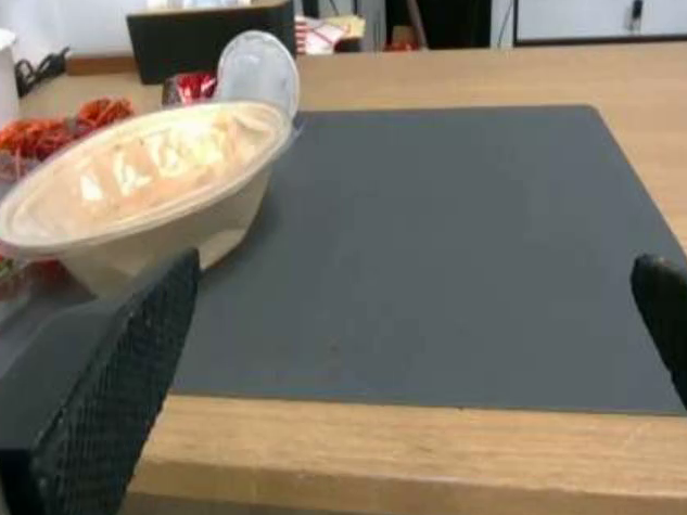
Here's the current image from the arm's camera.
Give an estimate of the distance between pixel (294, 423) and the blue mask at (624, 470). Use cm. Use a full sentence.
There isn't a blue mask in this view.
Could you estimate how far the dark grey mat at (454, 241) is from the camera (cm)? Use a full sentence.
Seen from the camera, the dark grey mat at (454, 241) lies at a depth of 37.8cm.
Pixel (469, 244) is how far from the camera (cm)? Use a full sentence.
The distance between the lens and pixel (469, 244) is 37.3cm.
